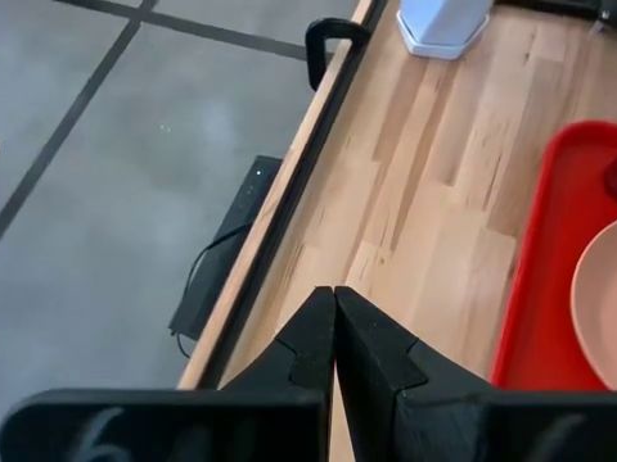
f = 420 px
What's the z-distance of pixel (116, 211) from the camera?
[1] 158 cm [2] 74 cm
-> 1
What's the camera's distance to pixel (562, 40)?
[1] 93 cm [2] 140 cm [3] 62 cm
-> 3
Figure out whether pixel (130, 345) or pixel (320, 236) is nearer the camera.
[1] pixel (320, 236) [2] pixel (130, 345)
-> 1
